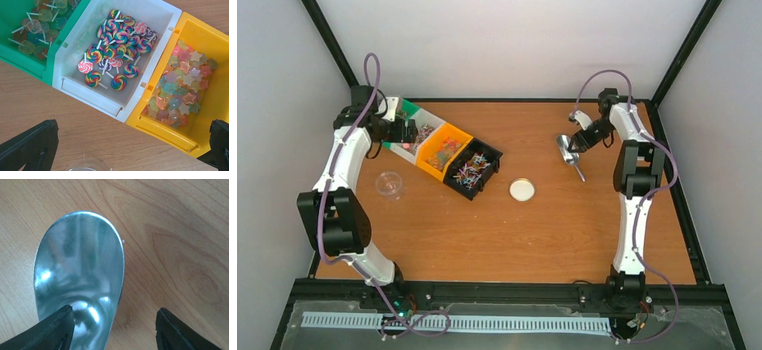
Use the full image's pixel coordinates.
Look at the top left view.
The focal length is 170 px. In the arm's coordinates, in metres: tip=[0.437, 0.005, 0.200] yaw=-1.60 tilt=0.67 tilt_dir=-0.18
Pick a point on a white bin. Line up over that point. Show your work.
White bin: pixel (141, 7)
Spot straight below the gripper: (122, 117)
Error right in the image ~ 0.027 m
Error up in the image ~ 0.168 m
Image right, in the arm's axes = (cos(yaw), sin(yaw)) = (cos(-1.60), sin(-1.60)) = (-0.029, -1.000)
Image up, in the arm's axes = (-sin(yaw), cos(yaw)) = (1.000, -0.029)
Move = error right * image right + error up * image up = 0.027 * (-0.029, -1.000) + 0.168 * (1.000, -0.029) = (0.167, -0.032) m
Target = tip + move = (0.437, 0.005) + (0.167, -0.032) = (0.604, -0.027) m
Distance to move = sqrt(0.167**2 + (-0.032)**2) = 0.170 m
Already lined up (within 0.02 m)? 0.170 >= 0.02, so no
